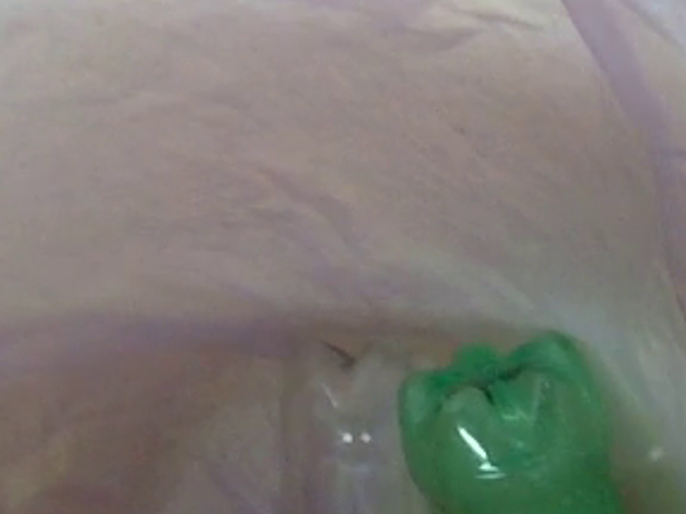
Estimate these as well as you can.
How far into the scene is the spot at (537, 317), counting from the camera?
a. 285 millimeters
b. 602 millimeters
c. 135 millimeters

a.

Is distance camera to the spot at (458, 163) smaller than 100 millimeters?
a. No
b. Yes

a.

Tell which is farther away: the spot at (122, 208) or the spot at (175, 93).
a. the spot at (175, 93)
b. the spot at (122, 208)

b.

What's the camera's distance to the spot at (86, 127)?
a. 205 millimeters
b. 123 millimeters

a.

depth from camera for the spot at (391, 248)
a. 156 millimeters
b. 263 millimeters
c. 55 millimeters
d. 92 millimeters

b.

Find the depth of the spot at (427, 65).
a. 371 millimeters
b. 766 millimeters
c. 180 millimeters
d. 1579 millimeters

c.

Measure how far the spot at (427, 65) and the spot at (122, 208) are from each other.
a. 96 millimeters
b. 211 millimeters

a.

